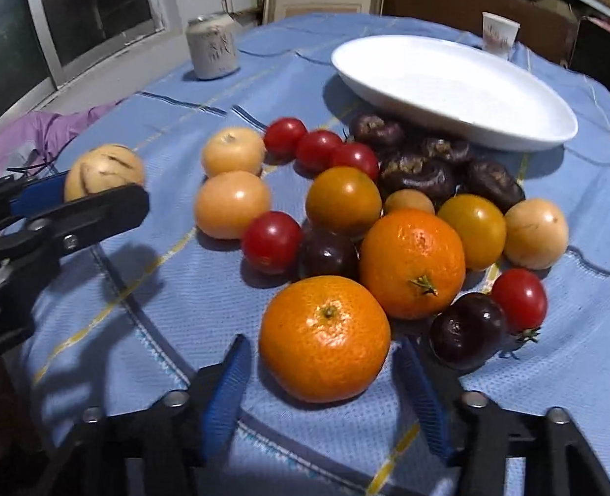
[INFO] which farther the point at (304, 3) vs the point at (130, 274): the point at (304, 3)
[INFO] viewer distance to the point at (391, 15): 104.9 centimeters
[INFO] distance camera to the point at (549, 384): 9.4 centimeters
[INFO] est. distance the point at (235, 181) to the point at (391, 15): 143.0 centimeters
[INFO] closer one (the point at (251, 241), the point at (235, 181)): the point at (251, 241)
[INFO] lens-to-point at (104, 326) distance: 13.7 centimeters
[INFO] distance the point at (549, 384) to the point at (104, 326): 22.8 centimeters
